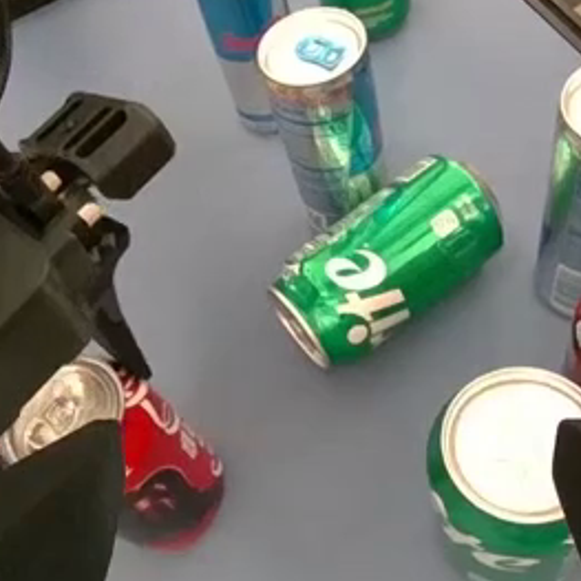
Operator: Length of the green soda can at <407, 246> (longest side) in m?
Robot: close to 0.125 meters
